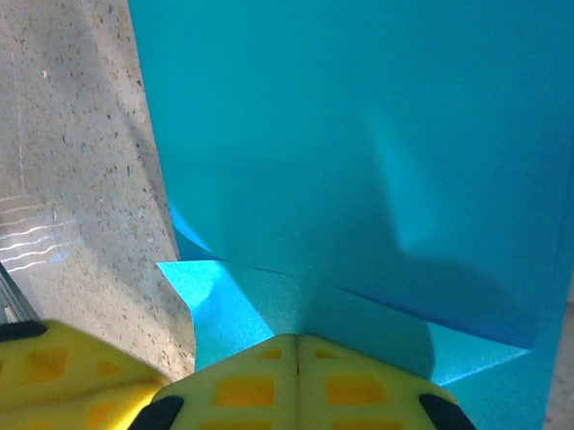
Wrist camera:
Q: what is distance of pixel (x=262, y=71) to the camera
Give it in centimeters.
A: 7.9
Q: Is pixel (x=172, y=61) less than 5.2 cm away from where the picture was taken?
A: no
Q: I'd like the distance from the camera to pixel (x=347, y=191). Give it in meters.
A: 0.071
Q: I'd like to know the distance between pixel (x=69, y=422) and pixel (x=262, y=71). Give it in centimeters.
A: 8.4
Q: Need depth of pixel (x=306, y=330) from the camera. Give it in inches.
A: 3.5
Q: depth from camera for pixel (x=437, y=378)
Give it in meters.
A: 0.067
